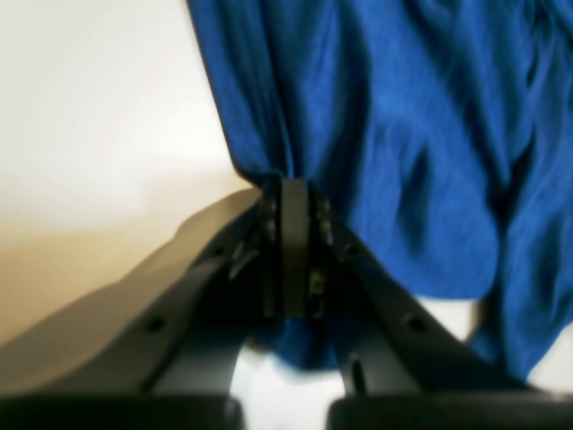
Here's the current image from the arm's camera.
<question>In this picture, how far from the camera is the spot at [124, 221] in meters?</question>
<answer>0.103m</answer>
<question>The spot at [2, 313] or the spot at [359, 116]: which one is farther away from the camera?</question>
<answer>the spot at [359, 116]</answer>
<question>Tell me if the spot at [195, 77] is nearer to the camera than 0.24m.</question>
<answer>yes</answer>
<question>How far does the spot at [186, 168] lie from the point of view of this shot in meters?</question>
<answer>0.113m</answer>
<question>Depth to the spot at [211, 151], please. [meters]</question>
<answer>0.118m</answer>
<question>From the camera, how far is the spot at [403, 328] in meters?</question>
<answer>0.061m</answer>
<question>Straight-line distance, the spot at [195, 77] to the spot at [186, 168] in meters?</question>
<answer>0.033m</answer>
